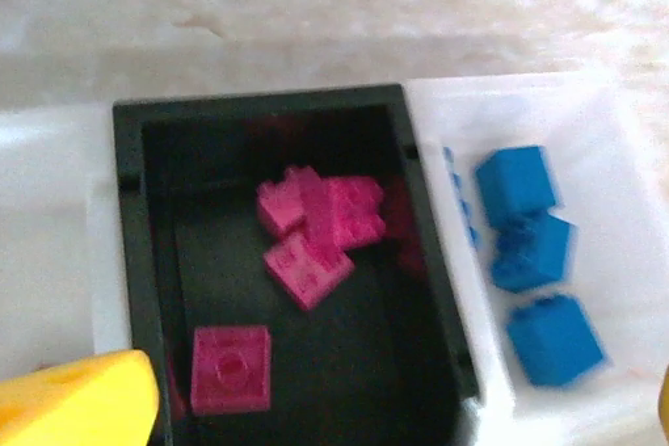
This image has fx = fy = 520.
> Of the gripper's left or right sides in the wrist camera view, which one lacks the pink lego at 232,356?
Right.
> The pink lego at 232,356 would end up on which side, right or left, if the picture were turned through 360°?
Left.
